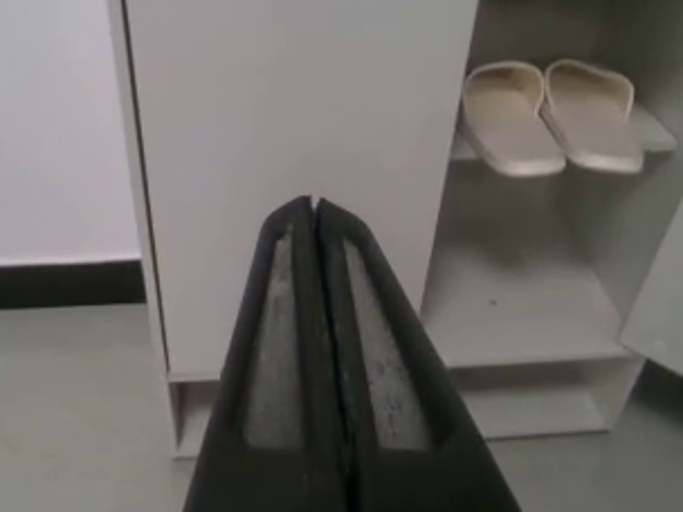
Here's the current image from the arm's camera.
which one is more distant the spot at (75, 295) or the spot at (407, 171)
Reply in plain English.
Answer:
The spot at (75, 295).
Find the distance between the spot at (37, 25) and the camera. Answer in cm. Reply in plain English.
Answer:
I'd say 71.7 cm.
What's the distance between the spot at (37, 25) and the spot at (407, 171), in cm? Reply in plain English.
Answer:
approx 41.7 cm
